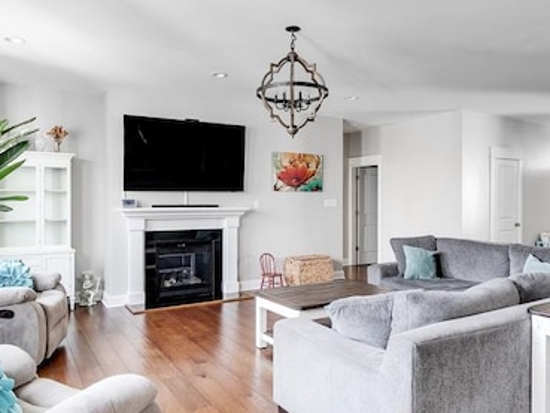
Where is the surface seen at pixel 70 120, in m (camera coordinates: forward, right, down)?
(5.63, -2.40, -1.02)

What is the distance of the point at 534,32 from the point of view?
353 cm

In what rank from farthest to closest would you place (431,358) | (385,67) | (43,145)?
1. (43,145)
2. (385,67)
3. (431,358)

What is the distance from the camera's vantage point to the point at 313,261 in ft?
20.9

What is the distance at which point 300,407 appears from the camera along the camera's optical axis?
2439 mm

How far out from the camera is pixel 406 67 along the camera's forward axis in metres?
4.54

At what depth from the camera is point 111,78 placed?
4974mm

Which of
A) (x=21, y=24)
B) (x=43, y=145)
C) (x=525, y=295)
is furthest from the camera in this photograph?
(x=43, y=145)

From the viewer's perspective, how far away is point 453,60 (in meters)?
4.29

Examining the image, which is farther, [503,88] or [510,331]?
[503,88]

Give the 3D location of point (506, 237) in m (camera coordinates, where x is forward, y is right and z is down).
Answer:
(7.25, 3.71, 0.50)

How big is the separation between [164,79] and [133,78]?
1.04ft

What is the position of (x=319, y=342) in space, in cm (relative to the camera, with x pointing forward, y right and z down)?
(230, 23, 68)

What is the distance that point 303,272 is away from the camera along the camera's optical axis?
20.5ft

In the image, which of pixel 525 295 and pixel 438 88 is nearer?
pixel 525 295

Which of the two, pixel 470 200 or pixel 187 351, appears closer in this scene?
pixel 187 351

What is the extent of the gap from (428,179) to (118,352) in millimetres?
5104

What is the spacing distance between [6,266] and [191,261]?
7.71 ft

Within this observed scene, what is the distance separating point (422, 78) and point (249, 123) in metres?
2.37

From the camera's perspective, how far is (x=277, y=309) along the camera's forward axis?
349 cm

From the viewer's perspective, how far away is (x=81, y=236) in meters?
5.72

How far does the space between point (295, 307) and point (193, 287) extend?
2758mm

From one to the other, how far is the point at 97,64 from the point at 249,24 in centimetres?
181
